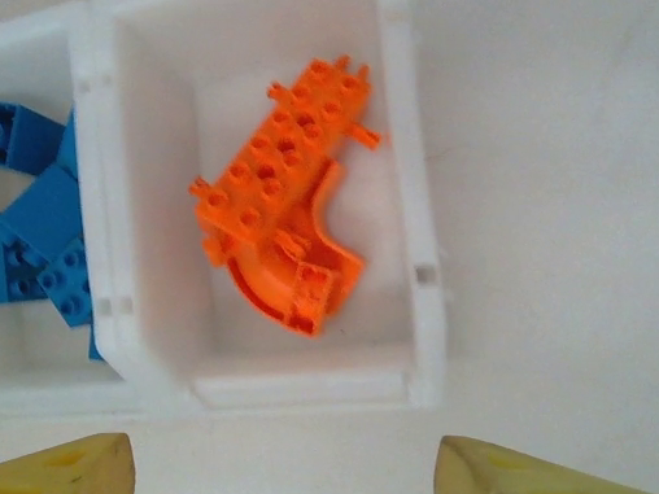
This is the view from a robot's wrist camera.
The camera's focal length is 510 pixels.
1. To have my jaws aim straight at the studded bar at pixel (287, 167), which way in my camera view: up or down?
up
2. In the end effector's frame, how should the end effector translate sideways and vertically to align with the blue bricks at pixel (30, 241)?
left: 12.1 centimetres; down: 2.1 centimetres
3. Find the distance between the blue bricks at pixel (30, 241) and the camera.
24.2 centimetres
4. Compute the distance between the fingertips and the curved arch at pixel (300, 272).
13.8 centimetres
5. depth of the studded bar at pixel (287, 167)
21.3 centimetres
